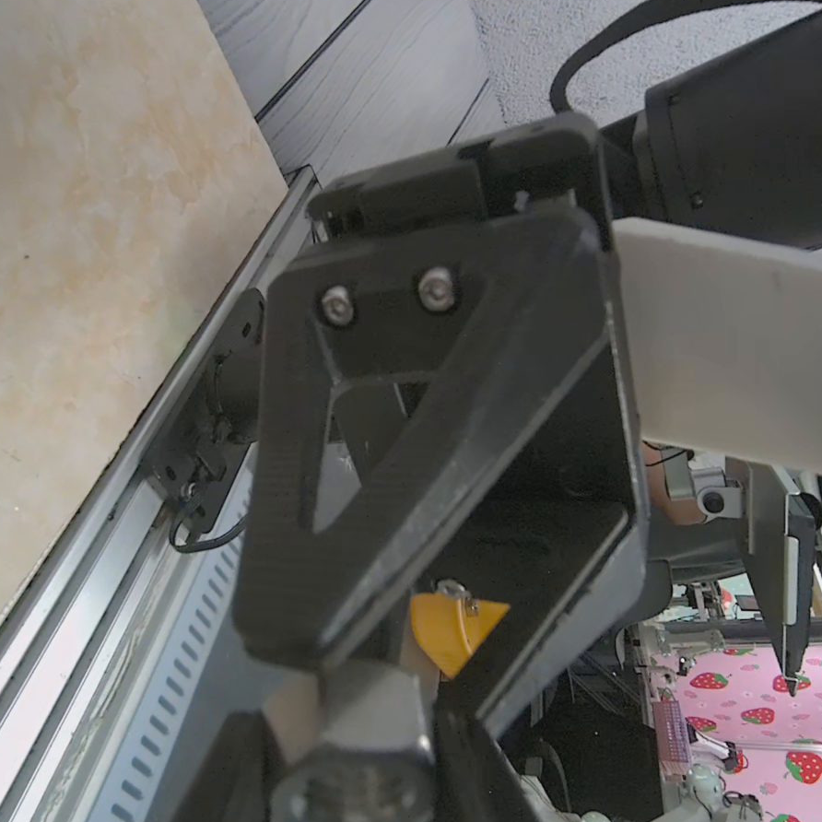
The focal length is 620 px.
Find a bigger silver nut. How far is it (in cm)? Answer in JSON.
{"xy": [352, 718], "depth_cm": 8.0}
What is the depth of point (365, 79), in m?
0.66
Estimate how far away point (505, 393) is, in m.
0.09
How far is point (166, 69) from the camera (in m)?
0.49
